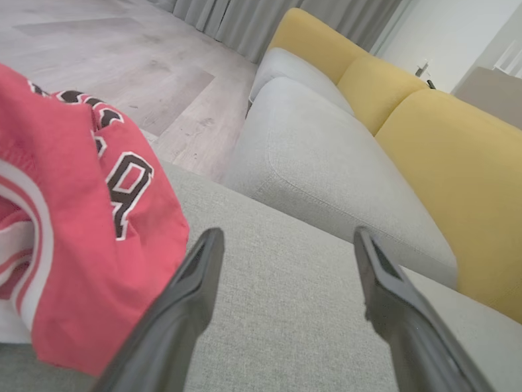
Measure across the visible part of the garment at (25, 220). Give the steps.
True span ≈ 12.1 cm
Edge pixels: (25, 78), (25, 342)
Span in the image = 342 − 78 = 264 px
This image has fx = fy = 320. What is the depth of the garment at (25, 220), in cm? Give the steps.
Distance = focal length × true span / span in the image = 320 × 12.1 / 264 = 14.7 cm
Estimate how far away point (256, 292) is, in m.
0.271
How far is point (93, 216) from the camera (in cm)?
13.8
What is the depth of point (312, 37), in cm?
257.0
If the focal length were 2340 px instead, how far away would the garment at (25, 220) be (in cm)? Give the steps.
Distance = focal length × true span / span in the image = 2340 × 12.1 / 264 = 107.2 cm
